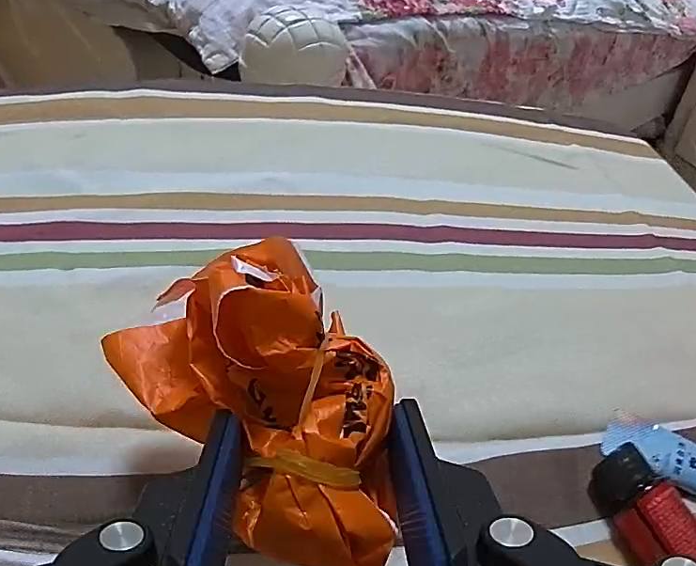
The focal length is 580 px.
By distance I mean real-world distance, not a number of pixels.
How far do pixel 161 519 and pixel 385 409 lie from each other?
0.050 meters

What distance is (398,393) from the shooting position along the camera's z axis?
20.2cm

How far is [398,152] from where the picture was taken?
12.64 inches

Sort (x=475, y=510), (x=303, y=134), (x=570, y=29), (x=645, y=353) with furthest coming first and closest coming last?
(x=570, y=29), (x=303, y=134), (x=645, y=353), (x=475, y=510)

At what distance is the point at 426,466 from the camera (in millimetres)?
94

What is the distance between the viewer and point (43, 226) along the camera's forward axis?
0.755 feet

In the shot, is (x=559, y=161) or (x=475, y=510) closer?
(x=475, y=510)

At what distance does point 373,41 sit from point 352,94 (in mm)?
226

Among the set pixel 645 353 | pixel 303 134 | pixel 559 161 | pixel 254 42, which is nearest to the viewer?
pixel 645 353

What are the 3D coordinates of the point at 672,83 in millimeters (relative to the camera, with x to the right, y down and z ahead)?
(996, -601, 1477)

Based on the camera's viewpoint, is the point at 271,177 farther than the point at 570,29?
No

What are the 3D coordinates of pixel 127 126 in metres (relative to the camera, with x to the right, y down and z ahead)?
(-0.122, -0.088, 0.296)

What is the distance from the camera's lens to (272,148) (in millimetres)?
302

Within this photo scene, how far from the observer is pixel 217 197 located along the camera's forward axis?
0.866ft

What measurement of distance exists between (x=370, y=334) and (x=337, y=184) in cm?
9.8

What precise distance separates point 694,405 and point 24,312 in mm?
283

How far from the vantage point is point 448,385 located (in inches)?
8.22

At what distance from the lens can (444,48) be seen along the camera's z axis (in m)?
0.634

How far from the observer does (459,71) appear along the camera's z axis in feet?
2.241

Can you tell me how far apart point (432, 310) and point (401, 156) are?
117mm

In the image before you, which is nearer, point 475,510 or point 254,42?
point 475,510

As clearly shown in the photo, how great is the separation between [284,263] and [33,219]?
0.546 feet

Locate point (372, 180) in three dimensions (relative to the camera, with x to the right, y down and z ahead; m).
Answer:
(0.013, -0.053, 0.296)
